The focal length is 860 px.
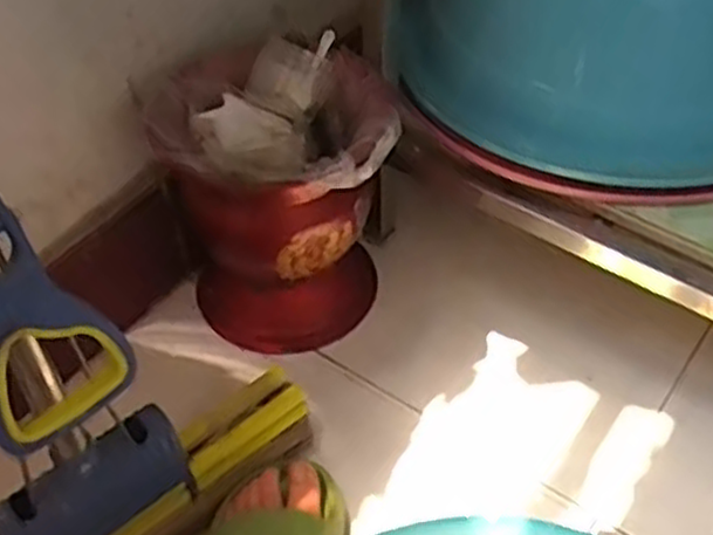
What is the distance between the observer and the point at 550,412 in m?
0.795

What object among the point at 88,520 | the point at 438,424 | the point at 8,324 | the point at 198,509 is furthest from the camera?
the point at 438,424

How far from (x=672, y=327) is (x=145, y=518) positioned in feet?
1.780

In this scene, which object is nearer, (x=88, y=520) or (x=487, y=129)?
(x=88, y=520)

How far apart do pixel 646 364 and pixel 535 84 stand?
0.288 metres

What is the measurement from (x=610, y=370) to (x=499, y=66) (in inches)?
12.13

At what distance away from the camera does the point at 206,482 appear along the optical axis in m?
0.709

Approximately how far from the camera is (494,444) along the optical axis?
773 millimetres

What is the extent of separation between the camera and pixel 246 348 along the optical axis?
2.902 feet

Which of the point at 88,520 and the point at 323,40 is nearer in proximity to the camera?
the point at 88,520

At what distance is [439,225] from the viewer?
3.176 ft

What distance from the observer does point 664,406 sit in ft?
2.622

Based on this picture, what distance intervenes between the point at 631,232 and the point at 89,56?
499mm

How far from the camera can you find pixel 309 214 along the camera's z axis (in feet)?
2.479

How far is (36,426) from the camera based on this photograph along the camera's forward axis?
0.480 meters

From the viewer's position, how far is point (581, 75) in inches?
31.21

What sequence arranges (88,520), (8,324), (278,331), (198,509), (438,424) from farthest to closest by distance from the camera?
(278,331), (438,424), (198,509), (88,520), (8,324)

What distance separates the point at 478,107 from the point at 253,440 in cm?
37.2

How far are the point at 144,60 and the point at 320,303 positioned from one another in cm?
29.6

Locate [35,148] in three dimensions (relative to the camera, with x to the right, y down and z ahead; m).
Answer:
(-0.271, -0.101, 0.717)

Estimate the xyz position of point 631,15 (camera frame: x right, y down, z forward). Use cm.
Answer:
(24.1, -22.1, 75.7)

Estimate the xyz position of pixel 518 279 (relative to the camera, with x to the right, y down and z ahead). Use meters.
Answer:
(0.171, 0.012, 0.916)

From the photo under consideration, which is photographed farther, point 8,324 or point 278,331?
point 278,331
